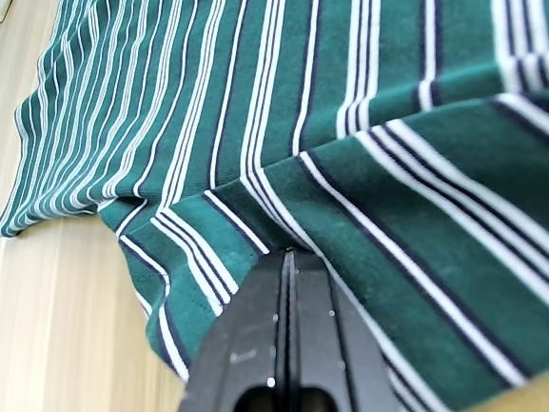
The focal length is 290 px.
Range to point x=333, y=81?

4.0in

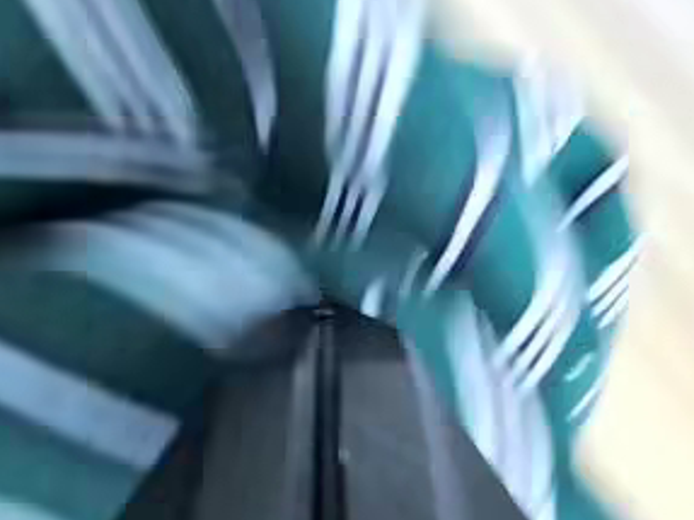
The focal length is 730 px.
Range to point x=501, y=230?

4.9in

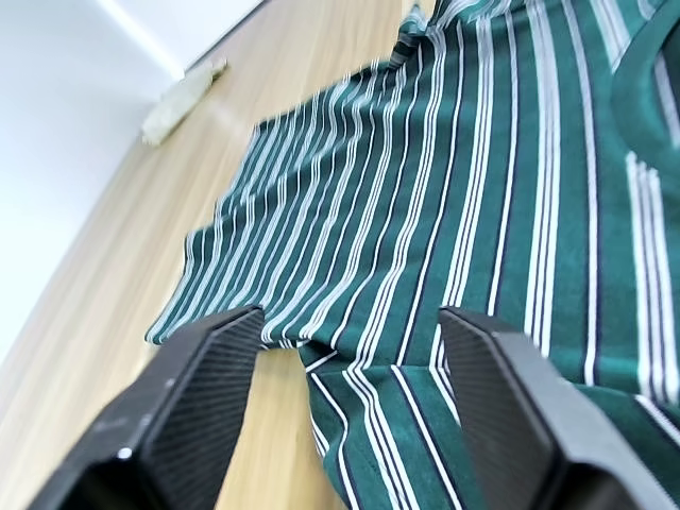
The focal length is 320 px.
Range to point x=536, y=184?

6.6in

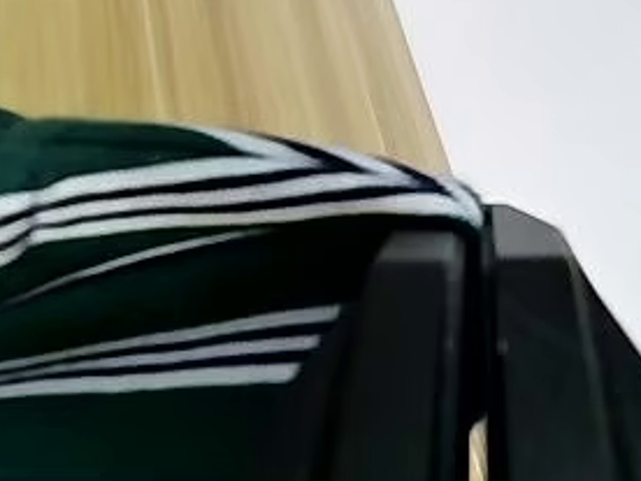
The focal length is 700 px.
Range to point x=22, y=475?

5.1in

